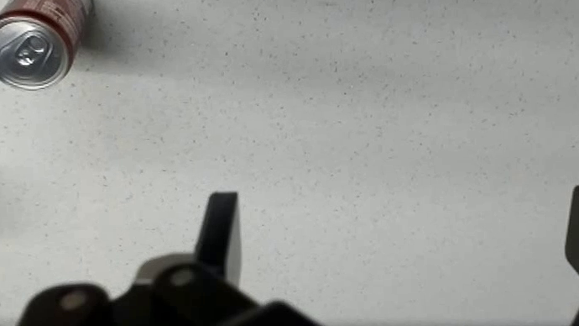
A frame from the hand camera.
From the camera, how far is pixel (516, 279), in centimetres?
It's about 72.6 centimetres away.

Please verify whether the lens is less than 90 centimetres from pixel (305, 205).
yes

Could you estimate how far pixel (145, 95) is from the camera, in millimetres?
544 millimetres.

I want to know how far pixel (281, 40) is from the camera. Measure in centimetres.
52.7 centimetres from the camera.

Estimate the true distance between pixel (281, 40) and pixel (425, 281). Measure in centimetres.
approx 34.6 centimetres

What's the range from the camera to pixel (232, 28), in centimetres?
It's 51.6 centimetres away.

